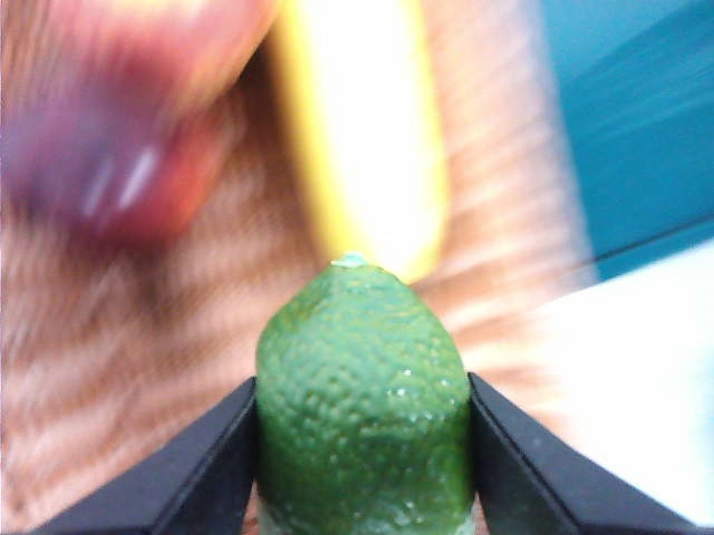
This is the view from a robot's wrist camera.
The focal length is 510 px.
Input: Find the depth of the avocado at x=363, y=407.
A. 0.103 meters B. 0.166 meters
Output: A
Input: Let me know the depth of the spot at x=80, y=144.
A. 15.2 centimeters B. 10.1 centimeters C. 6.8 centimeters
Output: A
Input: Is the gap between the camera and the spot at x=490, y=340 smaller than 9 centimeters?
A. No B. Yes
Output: A
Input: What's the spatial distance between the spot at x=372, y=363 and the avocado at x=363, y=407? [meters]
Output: 0.009 meters
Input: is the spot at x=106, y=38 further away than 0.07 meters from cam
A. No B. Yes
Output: B
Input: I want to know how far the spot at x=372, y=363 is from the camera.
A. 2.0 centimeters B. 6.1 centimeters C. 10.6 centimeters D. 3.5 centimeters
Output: C
